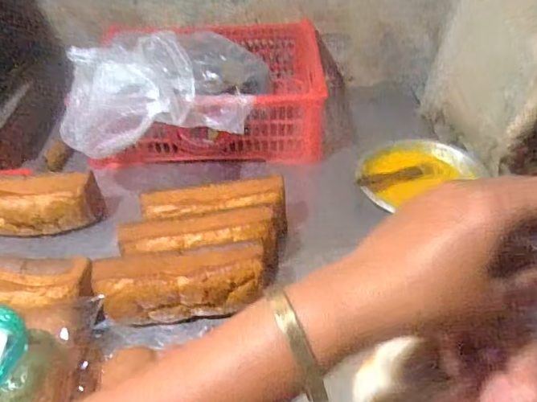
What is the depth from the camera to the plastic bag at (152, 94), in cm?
77.5
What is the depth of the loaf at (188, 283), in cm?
58.8
